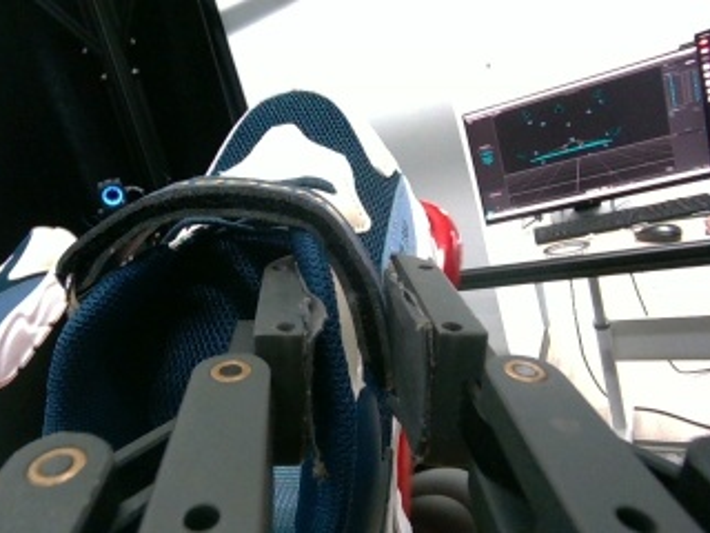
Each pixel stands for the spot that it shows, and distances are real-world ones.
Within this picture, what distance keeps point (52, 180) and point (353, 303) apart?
1400 millimetres

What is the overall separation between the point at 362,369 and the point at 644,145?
1628mm

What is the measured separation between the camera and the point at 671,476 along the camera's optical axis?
62 mm

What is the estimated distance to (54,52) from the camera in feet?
4.029

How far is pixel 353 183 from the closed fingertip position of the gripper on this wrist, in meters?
0.048

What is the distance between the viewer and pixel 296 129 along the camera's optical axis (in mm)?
166

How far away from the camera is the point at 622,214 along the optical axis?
56.58 inches

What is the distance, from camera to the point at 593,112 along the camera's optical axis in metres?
1.460

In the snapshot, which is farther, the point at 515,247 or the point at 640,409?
the point at 640,409

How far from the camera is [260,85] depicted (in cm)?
168.5

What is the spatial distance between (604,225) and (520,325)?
0.516m

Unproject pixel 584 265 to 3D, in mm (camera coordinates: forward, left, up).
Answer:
(984, -443, 2)

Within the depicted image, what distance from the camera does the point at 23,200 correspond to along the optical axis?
3.741 ft

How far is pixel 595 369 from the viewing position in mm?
1853

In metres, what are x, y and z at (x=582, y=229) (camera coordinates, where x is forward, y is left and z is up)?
(1.422, -0.634, 0.103)

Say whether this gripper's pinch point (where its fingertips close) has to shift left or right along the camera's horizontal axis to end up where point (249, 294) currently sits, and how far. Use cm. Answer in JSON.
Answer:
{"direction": "left", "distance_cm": 2.6}

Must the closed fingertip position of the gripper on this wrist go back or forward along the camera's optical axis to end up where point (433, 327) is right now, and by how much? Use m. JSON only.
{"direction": "back", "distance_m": 0.033}

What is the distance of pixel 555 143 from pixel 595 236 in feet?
1.103

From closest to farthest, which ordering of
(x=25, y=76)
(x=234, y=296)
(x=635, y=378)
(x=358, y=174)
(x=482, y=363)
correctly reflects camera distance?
(x=482, y=363)
(x=234, y=296)
(x=358, y=174)
(x=25, y=76)
(x=635, y=378)

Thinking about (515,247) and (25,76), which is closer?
(25,76)

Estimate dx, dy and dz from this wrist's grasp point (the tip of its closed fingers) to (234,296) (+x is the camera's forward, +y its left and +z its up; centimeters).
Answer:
(1.6, 3.1, -0.2)

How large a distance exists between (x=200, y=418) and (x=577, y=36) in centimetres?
164.8

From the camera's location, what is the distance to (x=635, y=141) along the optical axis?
145.7 centimetres

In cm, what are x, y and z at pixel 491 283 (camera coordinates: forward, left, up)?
(107.0, -28.9, -3.6)

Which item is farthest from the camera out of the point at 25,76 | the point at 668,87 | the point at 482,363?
the point at 668,87

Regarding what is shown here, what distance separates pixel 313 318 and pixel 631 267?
1.004m

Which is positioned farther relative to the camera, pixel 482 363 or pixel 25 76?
pixel 25 76
